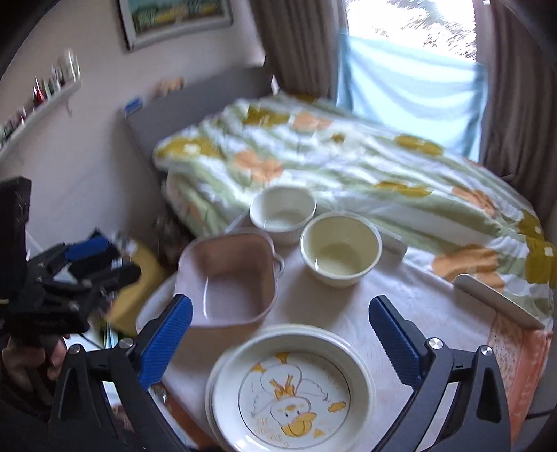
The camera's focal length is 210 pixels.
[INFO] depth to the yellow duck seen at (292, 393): 0.201 metres
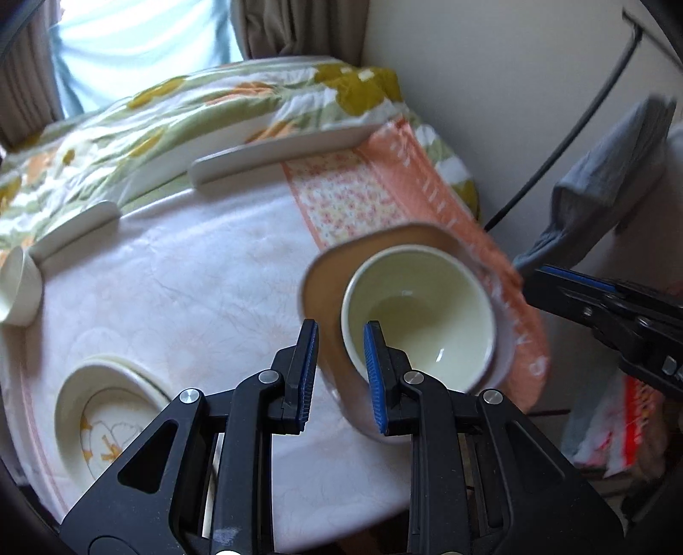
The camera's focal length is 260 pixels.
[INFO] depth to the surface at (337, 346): 0.163 metres
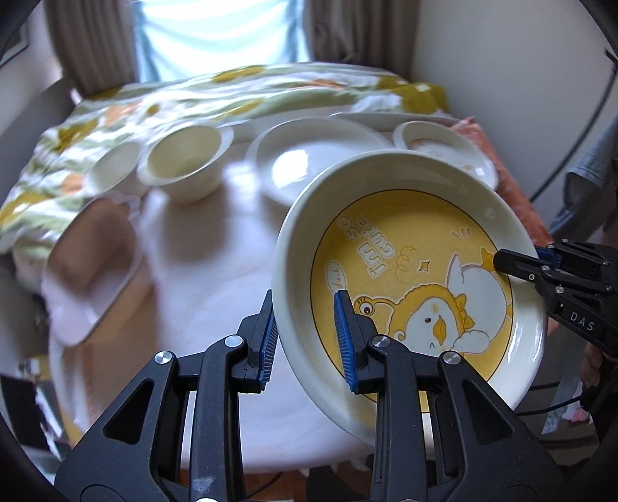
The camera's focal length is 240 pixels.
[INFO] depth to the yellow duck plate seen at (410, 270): 0.150 metres
